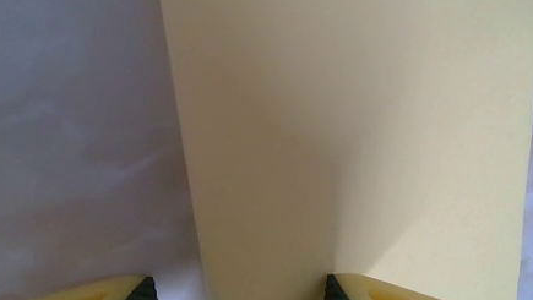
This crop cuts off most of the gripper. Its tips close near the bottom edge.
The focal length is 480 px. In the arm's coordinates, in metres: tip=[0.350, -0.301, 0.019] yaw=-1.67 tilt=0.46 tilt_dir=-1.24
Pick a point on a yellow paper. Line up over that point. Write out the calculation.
Yellow paper: at (352, 66)
Spot straight below the gripper: (226, 280)
Offset right in the picture ≈ 0.026 m
Offset up in the picture ≈ 0.043 m
Picture right, in the arm's axes = (cos(yaw), sin(yaw)) = (cos(-1.67), sin(-1.67)) = (-0.099, -0.995)
Picture up, in the arm's axes = (-sin(yaw), cos(yaw)) = (0.995, -0.099)
Move = offset right * picture right + offset up * picture up = 0.026 * (-0.099, -0.995) + 0.043 * (0.995, -0.099) = (0.040, -0.030) m
New position = tip + move = (0.350, -0.301) + (0.040, -0.030) = (0.390, -0.331) m
Length of the move = sqrt(0.040^2 + (-0.030)^2) = 0.050 m
Lined up to begin with (within 0.02 m)? 0.050 >= 0.02, so no
